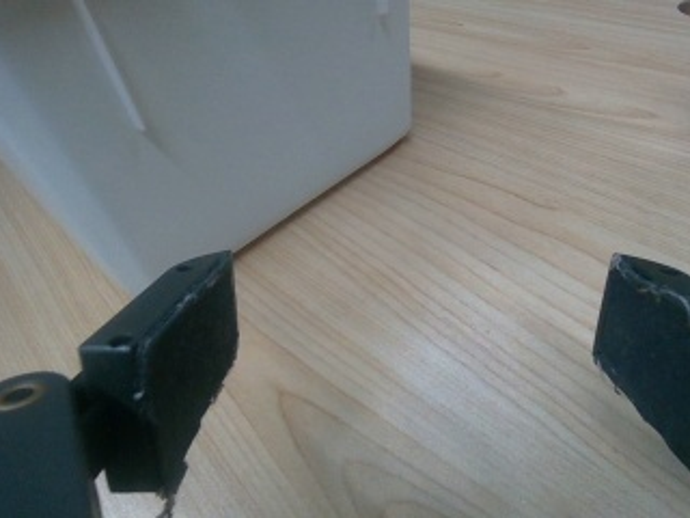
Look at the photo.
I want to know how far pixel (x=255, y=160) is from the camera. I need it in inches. Its depth is about 7.0 inches.
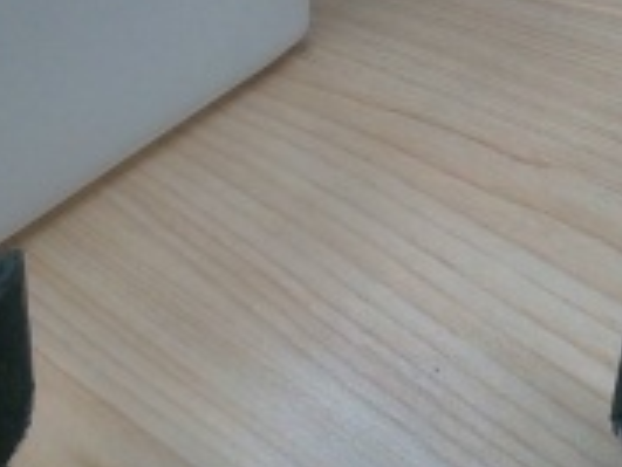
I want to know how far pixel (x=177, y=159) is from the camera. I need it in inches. Its depth is about 8.1 inches.
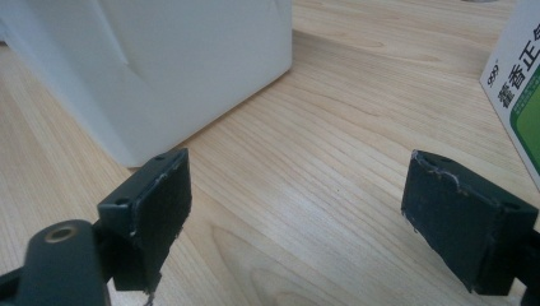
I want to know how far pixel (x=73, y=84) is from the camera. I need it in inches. Its depth is about 4.8 inches.
